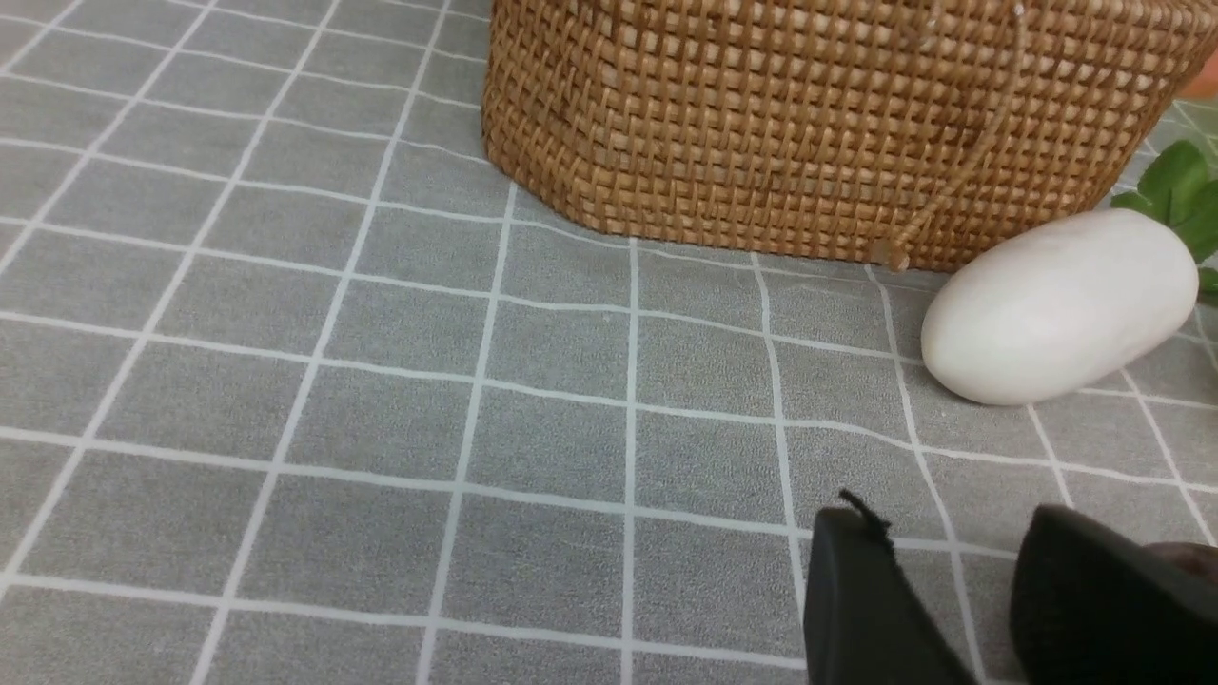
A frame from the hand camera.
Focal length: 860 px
Query: Please tell me the depth of the white vegetable as seen from the camera. (Unit: inches)
Result: 11.1 inches
Query: Determine the physical width of the white vegetable. (Unit: inches)
Result: 2.1 inches
